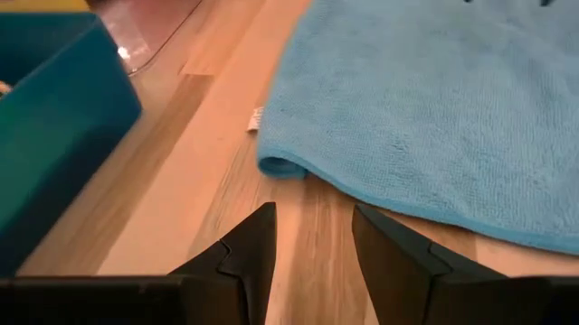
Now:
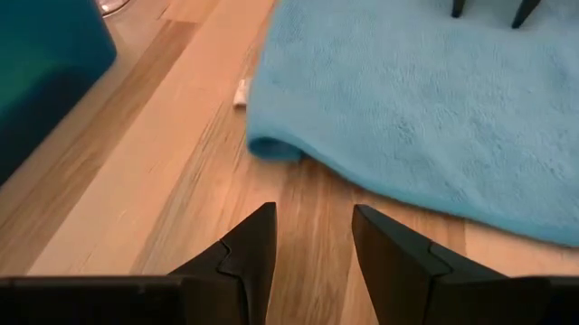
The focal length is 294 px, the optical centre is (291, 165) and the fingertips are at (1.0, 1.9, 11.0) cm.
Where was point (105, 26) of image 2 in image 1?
[131, 85]
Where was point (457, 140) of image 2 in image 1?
[447, 156]
